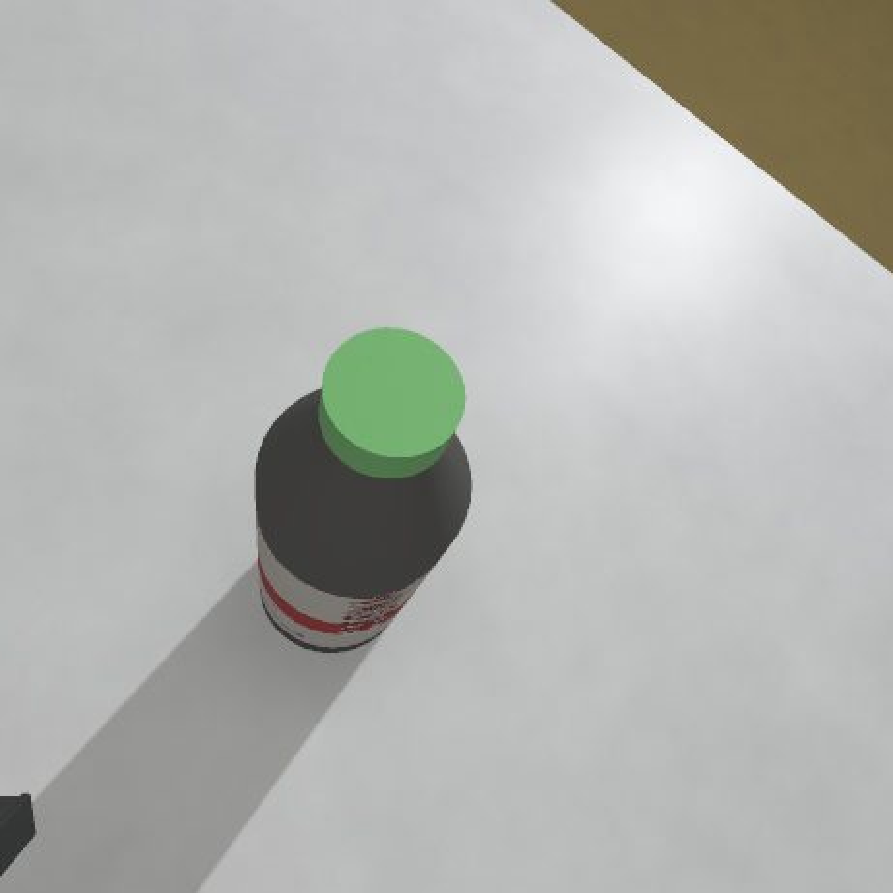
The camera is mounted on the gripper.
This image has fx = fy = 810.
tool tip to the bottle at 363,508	4.2 inches
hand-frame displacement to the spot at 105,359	6.7 inches to the left; 0.8 inches up; 10.2 inches forward
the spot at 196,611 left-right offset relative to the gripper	4.8 inches to the left
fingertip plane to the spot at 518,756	8.3 inches
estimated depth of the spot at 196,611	12.3 inches
